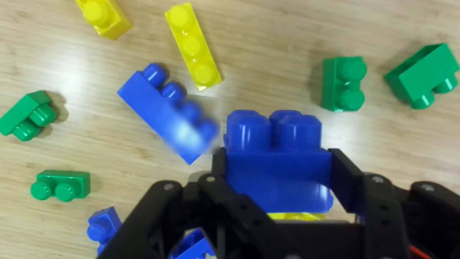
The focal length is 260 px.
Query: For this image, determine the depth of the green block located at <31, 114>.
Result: 33 centimeters.
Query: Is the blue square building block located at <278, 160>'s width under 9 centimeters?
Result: Yes.
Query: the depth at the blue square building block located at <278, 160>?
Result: 15 centimeters.
